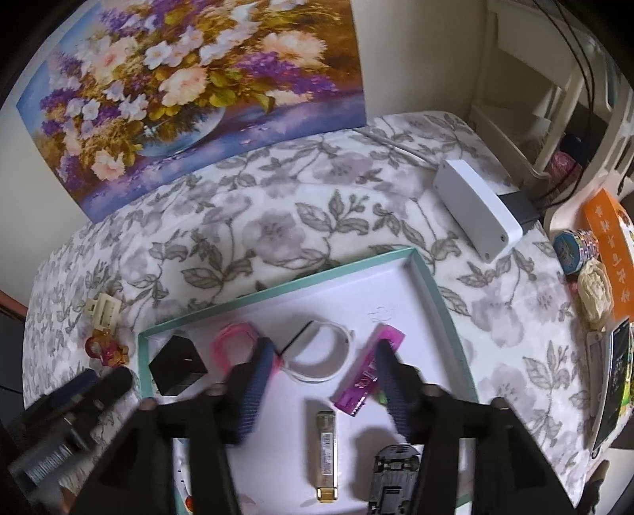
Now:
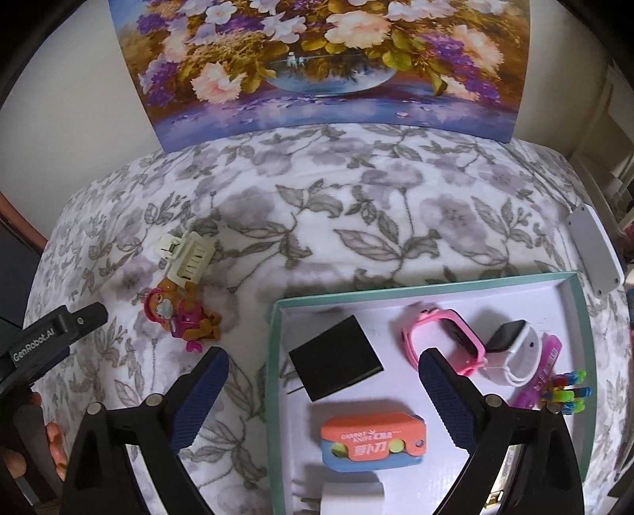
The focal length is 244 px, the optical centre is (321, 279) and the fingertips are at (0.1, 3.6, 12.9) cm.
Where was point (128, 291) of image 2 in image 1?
[82, 341]
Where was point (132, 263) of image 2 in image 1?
[81, 320]
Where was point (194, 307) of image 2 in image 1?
[110, 344]
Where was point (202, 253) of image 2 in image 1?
[114, 306]
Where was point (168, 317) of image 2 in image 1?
[99, 353]
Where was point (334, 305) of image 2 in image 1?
[174, 329]
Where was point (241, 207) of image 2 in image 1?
[130, 267]
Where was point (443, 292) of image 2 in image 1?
[243, 305]
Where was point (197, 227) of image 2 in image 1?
[110, 287]
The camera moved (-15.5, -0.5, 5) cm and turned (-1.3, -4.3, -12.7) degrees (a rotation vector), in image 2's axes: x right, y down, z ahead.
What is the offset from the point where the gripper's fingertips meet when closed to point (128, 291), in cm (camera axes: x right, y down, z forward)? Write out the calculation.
In image 1: (82, 341)
Lens distortion: too large to triangulate
Estimated depth ≈ 22.9 cm
Right of the camera ≈ -23.6 cm
Down from the camera ≈ 1.5 cm
Offset = (right, down, depth) − fingertips = (-23.6, 1.5, 22.9) − (0.1, 3.6, 12.9) = (-23.7, -2.1, 10.0) cm
Would closing now pinch that exact spot? no
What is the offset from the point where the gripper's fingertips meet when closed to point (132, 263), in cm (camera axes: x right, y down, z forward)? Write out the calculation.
In image 1: (81, 320)
Lens distortion: too large to triangulate
Estimated depth ≈ 23.0 cm
Right of the camera ≈ -22.8 cm
Down from the camera ≈ -1.9 cm
Offset = (right, down, depth) − fingertips = (-22.8, -1.9, 23.0) − (0.1, 3.6, 12.9) = (-22.9, -5.5, 10.1) cm
Would closing now pinch that exact spot? no
